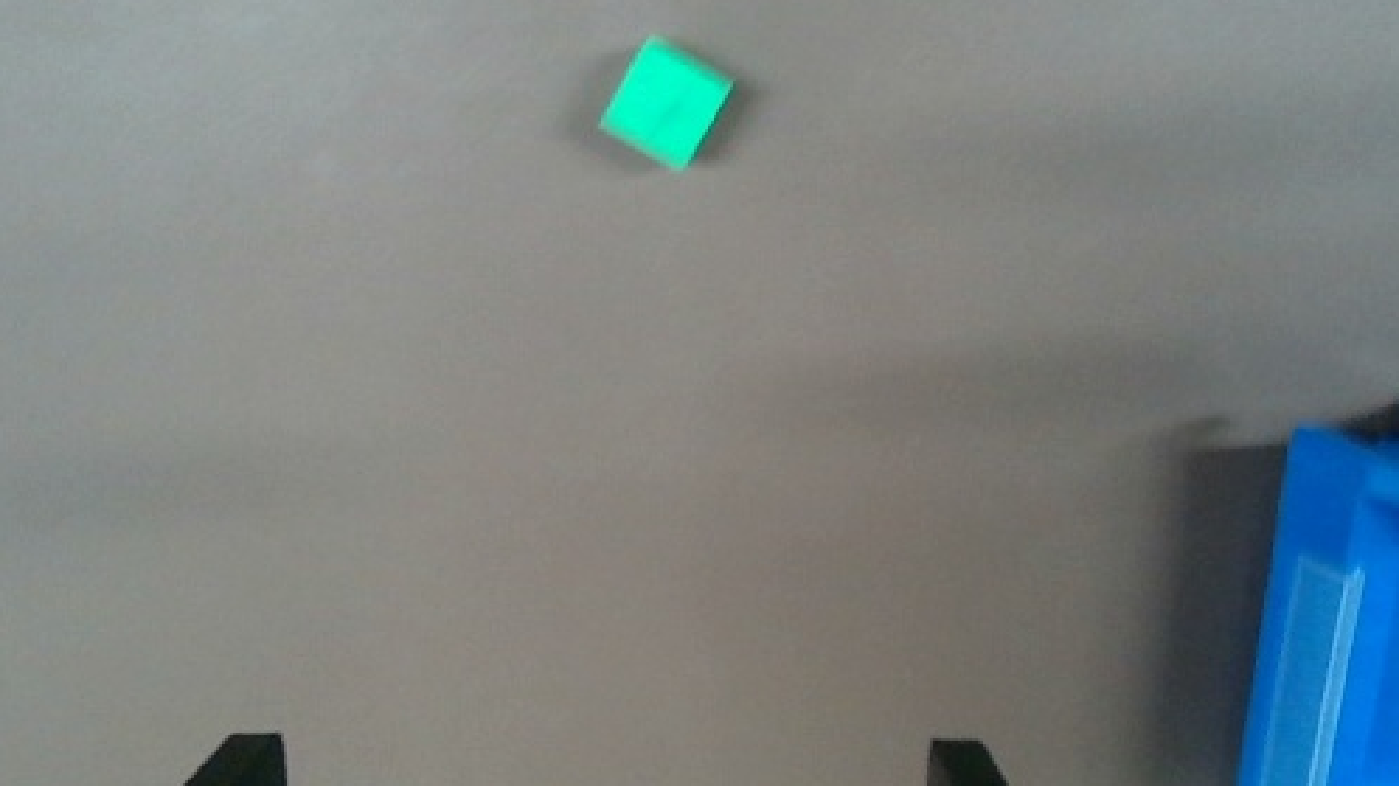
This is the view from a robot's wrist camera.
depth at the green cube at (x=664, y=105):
42.0 centimeters.
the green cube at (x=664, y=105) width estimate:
3.7 centimeters.
